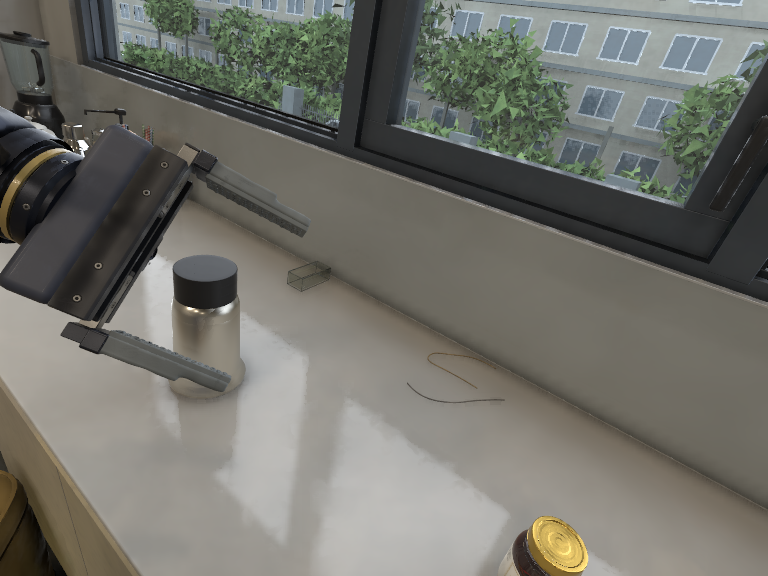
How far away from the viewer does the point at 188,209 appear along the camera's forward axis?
1.26 meters

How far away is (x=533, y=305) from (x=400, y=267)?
1.001ft

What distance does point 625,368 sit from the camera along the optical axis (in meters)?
0.69

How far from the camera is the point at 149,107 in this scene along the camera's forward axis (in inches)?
52.22

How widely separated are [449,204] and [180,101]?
959mm

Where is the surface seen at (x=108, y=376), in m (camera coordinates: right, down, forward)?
(-0.428, 0.137, 0.611)

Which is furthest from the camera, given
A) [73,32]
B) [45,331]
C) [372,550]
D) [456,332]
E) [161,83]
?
[73,32]

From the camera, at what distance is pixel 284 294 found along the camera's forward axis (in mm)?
922

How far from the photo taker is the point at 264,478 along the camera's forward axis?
0.51m

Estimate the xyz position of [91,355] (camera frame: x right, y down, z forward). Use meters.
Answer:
(-0.477, 0.110, 0.642)

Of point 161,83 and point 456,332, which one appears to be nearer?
point 456,332

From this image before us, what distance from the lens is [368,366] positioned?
752mm

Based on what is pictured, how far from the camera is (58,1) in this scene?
147.7 cm

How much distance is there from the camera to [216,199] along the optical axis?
125.5 centimetres

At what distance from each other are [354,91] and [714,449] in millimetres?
957

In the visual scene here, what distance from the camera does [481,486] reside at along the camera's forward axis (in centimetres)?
56.7

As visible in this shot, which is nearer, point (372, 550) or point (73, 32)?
point (372, 550)

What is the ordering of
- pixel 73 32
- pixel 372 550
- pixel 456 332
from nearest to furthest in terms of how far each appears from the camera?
1. pixel 372 550
2. pixel 456 332
3. pixel 73 32

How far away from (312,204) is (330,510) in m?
0.73

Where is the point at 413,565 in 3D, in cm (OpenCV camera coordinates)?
(3.4, 32.1, 45.6)

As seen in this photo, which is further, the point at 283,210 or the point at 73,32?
the point at 73,32

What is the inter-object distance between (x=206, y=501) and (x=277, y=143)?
0.84m

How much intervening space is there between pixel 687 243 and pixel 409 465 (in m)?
0.55
